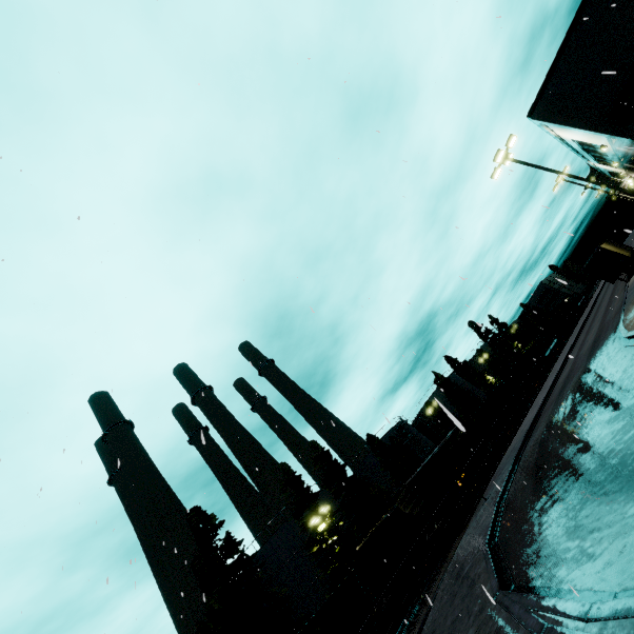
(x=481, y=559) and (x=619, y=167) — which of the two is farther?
(x=619, y=167)

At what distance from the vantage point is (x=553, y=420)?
854 inches

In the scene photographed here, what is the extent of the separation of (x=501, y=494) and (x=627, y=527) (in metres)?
16.3

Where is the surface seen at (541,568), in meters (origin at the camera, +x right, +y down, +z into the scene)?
(5.96, 6.61, 8.94)

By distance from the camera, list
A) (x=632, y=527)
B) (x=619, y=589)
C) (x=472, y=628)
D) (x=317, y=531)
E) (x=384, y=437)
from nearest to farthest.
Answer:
(x=619, y=589) < (x=632, y=527) < (x=472, y=628) < (x=317, y=531) < (x=384, y=437)

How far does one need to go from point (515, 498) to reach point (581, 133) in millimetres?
18099

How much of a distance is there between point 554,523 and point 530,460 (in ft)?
39.5

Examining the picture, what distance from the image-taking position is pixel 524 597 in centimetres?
787

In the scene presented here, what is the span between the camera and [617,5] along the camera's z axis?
11.5 metres

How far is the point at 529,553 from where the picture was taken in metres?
10.5

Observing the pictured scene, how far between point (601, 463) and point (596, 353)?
17.1 m

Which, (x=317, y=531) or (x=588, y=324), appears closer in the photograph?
(x=317, y=531)

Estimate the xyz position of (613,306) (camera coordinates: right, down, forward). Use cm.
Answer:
(2805, -102, 3118)

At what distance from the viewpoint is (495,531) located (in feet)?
53.9

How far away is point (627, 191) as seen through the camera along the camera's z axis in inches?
635

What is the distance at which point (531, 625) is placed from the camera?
6767mm

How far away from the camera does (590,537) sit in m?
7.57

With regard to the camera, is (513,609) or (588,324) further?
(588,324)

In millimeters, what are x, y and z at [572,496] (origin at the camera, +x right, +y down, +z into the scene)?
(7778, 5423, 10196)

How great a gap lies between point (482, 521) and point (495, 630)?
1367 centimetres

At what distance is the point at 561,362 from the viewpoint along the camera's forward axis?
40201 millimetres

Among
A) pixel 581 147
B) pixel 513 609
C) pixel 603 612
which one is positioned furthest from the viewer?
pixel 581 147

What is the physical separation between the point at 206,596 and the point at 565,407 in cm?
3480
